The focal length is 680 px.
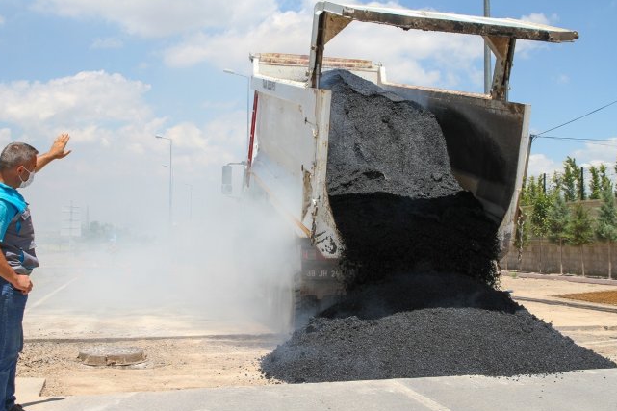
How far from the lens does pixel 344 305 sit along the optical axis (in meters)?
6.65

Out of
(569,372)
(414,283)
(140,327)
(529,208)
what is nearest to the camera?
(569,372)

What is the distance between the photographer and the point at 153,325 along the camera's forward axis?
31.4 feet

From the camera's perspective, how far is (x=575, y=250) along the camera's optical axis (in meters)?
27.6

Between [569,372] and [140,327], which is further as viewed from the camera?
[140,327]

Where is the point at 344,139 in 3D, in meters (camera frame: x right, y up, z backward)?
(0.40, 0.74, -7.59)

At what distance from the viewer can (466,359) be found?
5476 mm

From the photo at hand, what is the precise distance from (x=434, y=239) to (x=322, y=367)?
7.47 ft

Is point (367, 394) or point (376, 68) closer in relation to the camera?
point (367, 394)

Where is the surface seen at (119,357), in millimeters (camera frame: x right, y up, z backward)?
(-1799, -1450, -6477)

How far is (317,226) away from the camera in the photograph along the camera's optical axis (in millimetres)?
6625

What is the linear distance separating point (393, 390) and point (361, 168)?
3067 millimetres

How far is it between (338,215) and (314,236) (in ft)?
1.31

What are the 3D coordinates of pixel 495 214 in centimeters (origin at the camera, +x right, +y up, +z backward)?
(203, -9, -739)

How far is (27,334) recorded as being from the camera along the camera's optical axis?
8.55 m

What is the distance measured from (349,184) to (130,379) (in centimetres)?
294

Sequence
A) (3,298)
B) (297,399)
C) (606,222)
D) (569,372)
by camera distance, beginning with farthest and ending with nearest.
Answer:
(606,222), (569,372), (297,399), (3,298)

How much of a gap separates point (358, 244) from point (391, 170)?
1.16 meters

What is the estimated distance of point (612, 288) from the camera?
1915 cm

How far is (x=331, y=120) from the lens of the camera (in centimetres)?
766

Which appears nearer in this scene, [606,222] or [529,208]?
[606,222]

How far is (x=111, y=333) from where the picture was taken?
28.7 feet

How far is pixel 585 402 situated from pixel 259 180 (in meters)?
6.09
